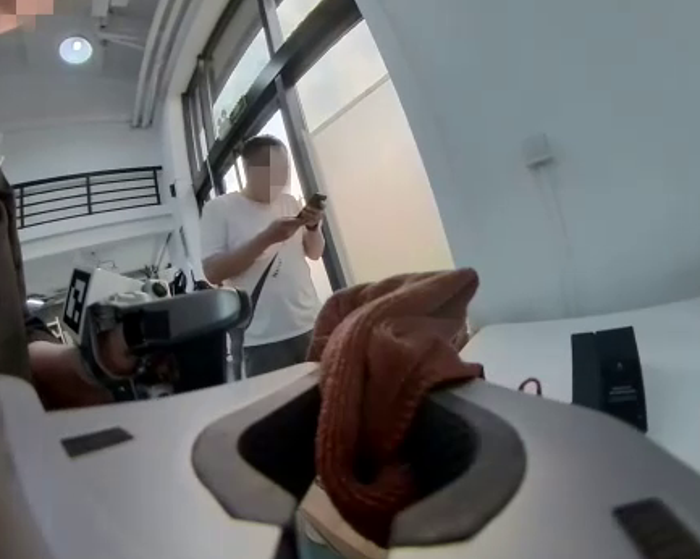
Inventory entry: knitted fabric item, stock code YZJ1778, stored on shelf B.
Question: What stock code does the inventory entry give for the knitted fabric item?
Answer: The stock code is YZJ1778.

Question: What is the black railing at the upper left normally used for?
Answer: It is used to keep people from falling off the raised level.

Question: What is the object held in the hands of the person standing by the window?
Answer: A phone

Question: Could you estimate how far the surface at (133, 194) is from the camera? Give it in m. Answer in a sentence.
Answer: The camera is separated from the surface at (133, 194) by 2.794 m.

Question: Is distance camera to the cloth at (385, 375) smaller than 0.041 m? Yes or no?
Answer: no

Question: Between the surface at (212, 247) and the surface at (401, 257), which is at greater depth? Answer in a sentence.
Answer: Of the two, the surface at (212, 247) and the surface at (401, 257), the farther is the surface at (401, 257).

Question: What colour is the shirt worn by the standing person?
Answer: The shirt is white.

